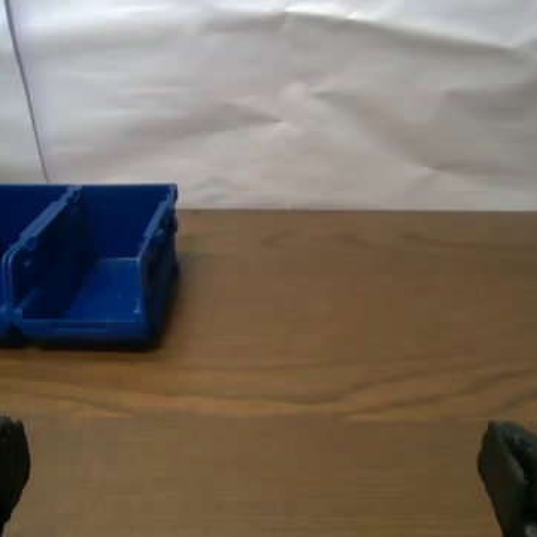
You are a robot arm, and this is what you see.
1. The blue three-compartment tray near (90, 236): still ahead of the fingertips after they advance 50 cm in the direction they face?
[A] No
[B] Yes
A
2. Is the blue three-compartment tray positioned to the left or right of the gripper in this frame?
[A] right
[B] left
B
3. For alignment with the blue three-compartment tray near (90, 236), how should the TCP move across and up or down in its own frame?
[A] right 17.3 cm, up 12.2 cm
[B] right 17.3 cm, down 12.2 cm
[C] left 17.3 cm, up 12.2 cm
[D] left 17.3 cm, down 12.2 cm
D
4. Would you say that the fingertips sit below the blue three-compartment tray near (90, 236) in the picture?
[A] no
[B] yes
B
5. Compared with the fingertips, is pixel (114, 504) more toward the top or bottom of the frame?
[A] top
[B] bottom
B
